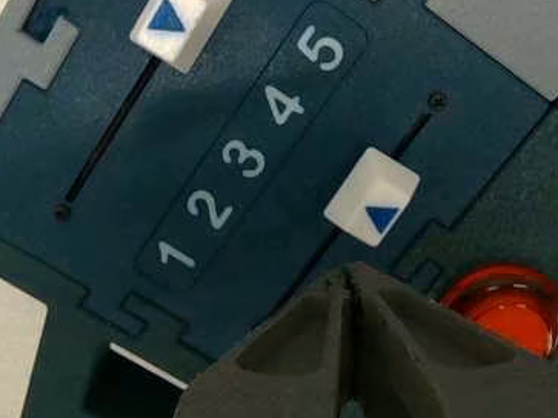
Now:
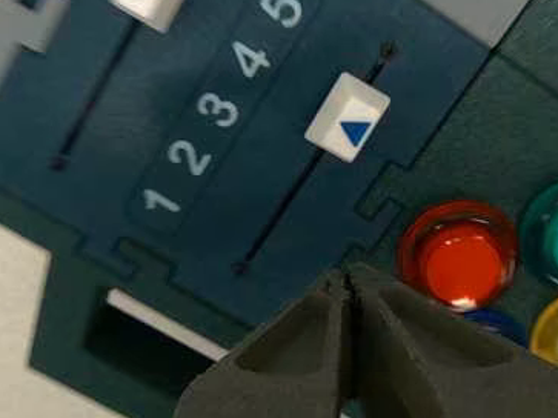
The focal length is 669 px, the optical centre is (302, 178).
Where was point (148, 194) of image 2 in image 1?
[161, 247]
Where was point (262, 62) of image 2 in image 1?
[295, 108]
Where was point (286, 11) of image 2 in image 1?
[326, 53]
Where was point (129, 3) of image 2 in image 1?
[151, 42]
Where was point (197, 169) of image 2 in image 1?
[217, 223]
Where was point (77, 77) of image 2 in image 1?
[86, 117]
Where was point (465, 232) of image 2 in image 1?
[508, 299]
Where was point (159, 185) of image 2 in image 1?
[173, 237]
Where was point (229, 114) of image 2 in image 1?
[256, 164]
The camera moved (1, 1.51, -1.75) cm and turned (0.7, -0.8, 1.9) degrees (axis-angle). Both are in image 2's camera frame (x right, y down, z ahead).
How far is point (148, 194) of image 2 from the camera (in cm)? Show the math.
Match in image 1: (161, 247)
Lens distortion: small
Without the rotation = (161, 247) rotated by (-0.7, 0.8, -1.9) degrees = (173, 260)
Disparity in y = 260 - 194 = 66 px
Pixels from centre = 260 - 178 = 82 px
Depth = (focal length · move down - pixels from centre · move ahead) / disparity = (669 · 1.51 - 82 · (-1.75)) / 66 = (1010.19 - (-143.5)) / 66 = 1153.69 / 66 = 17.5 cm
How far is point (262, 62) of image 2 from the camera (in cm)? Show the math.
Match in image 1: (295, 108)
Lens distortion: small
Without the rotation = (295, 108) rotated by (-0.7, 0.8, -1.9) degrees = (302, 116)
Disparity in y = 116 - 62 = 54 px
Pixels from centre = 116 - 178 = -62 px
Depth = (focal length · move down - pixels from centre · move ahead) / disparity = (669 · 1.51 - (-62) · (-1.75)) / 54 = (1010.19 - 108.5) / 54 = 901.69 / 54 = 16.7 cm
